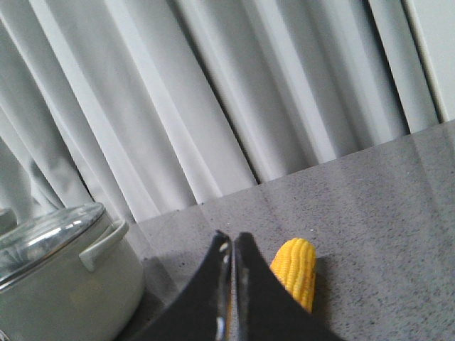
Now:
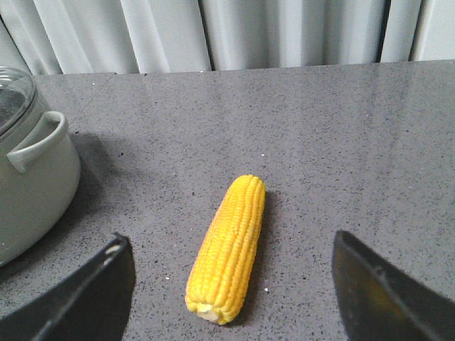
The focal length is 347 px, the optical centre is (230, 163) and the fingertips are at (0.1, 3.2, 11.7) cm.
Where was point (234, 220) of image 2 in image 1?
[281, 272]
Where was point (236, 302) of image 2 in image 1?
out of view
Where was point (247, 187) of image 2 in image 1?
[292, 247]
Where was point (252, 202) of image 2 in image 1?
[299, 257]
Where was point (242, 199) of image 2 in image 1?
[287, 256]
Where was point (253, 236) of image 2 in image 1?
[304, 286]
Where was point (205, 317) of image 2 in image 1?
out of view
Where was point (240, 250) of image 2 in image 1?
[291, 297]
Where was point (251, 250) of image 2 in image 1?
[304, 298]
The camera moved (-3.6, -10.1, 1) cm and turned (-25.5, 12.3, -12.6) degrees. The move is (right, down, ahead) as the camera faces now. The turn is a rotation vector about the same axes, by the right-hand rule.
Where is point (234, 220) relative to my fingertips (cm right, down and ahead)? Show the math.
Match in image 1: (281, 272)
Lens distortion: small
With the camera's turn undone = (281, 272) rotated by (25.5, -12.3, 12.6) degrees = (198, 114)
Shift in y = 114 − 220 = -106 px
Pixels from centre = 114 − 163 = -49 px
Depth = (focal length × move down − pixels from centre × move ahead) / shift = (347 × (-10.1) − (-49) × 1) / (-106) = (-3504.7 − (-49)) / (-106) = -3455.7 / (-106) = 32.6 cm
Right of the camera = (x − centre x) × depth / focal length = (234 − 230) × 32.6 / 347 = 0.4 cm
Down from the camera = (y − centre y) × depth / focal length = (220 − 163) × 32.6 / 347 = 5.4 cm
From the fingertips = (right, down, depth) − fingertips = (0.4, 5.4, 32.6) − (0.1, 3.2, 11.7) = (0.3, 2.2, 20.9) cm
Would the fingertips close on that exact spot? no
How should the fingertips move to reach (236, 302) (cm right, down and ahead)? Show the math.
Match in image 1: out of view, so can't triangulate
Depth ≈ 28.3 cm
Right of the camera = (x − centre x) × depth / focal length = (236 − 230) × 28.3 / 347 = 0.5 cm
Down from the camera = (y − centre y) × depth / focal length = (302 − 163) × 28.3 / 347 = 11.3 cm
From the fingertips = (right, down, depth) − fingertips = (0.5, 11.3, 28.3) − (0.1, 3.2, 11.7) = (0.4, 8.1, 16.6) cm
Would the fingertips close on that exact spot? no
